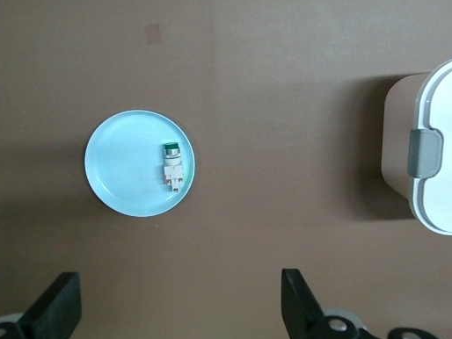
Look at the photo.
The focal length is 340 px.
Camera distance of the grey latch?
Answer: 0.432 metres
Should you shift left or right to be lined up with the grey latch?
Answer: right
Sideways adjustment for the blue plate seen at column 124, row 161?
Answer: left 0.127 metres
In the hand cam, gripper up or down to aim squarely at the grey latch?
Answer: up
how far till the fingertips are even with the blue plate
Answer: 0.419 metres
